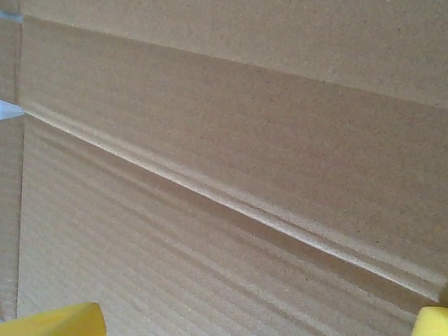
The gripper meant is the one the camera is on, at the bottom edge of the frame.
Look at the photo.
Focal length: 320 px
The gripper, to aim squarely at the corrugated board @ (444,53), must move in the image up.
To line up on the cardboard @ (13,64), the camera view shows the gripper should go up.
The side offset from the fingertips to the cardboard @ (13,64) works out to 15 cm to the left.
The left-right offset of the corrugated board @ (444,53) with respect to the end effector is 5 cm to the right.
